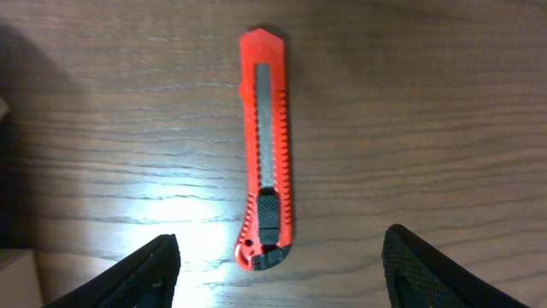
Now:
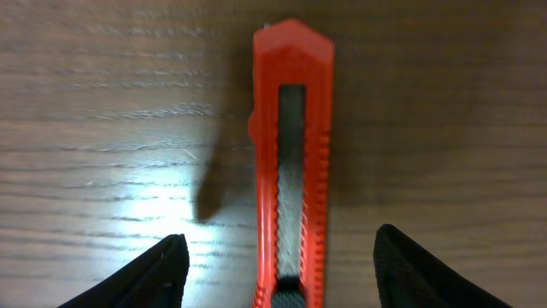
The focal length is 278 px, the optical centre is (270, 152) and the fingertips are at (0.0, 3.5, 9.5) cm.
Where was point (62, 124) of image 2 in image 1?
[132, 94]
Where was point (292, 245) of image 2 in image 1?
[268, 166]
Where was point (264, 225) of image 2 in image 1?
[250, 153]
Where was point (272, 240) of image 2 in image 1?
[255, 160]
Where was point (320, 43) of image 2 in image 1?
[276, 40]
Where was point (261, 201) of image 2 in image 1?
[247, 136]
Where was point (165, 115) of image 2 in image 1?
[192, 86]
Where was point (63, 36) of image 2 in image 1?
[136, 43]
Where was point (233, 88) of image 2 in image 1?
[230, 68]
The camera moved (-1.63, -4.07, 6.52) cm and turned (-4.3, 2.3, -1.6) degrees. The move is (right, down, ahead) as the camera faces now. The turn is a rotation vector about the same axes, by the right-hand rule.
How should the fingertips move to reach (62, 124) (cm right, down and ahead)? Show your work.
In image 1: (132, 94)
Lens distortion: small
Corrected for the turn = (132, 94) rotated by (4.3, -2.3, 1.6) degrees = (117, 66)
Parallax in y = 66 − 124 = -58 px
Pixels from centre = 66 − 152 = -86 px
Depth = (focal length × move down − pixels from centre × move ahead) ÷ parallax = (278 × (-4.07) − (-86) × 6.52) ÷ (-58) = (-1131.46 − (-560.72)) ÷ (-58) = -570.74 ÷ (-58) = 9.8 cm
Right of the camera = (x − centre x) × depth ÷ focal length = (62 − 270) × 9.8 ÷ 278 = -7.3 cm
Down from the camera = (y − centre y) × depth ÷ focal length = (124 − 152) × 9.8 ÷ 278 = -1.0 cm
From the fingertips = (right, down, depth) − fingertips = (-7.3, -1.0, 9.8) − (0.0, 3.5, 9.5) = (-7.3, -4.5, 0.3) cm
Would the fingertips close on that exact spot? no
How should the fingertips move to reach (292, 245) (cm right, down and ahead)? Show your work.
In image 1: (268, 166)
Lens distortion: small
Corrected for the turn = (268, 166) rotated by (4.3, -2.3, 1.6) degrees = (257, 145)
Parallax in y = 145 − 245 = -100 px
Pixels from centre = 145 − 152 = -7 px
Depth = (focal length × move down − pixels from centre × move ahead) ÷ parallax = (278 × (-4.07) − (-7) × 6.52) ÷ (-100) = (-1131.46 − (-45.64)) ÷ (-100) = -1085.82 ÷ (-100) = 10.9 cm
Right of the camera = (x − centre x) × depth ÷ focal length = (292 − 270) × 10.9 ÷ 278 = 0.9 cm
Down from the camera = (y − centre y) × depth ÷ focal length = (245 − 152) × 10.9 ÷ 278 = 3.6 cm
From the fingertips = (right, down, depth) − fingertips = (0.9, 3.6, 10.9) − (0.0, 3.5, 9.5) = (0.9, 0.1, 1.4) cm
Would the fingertips close on that exact spot? maybe
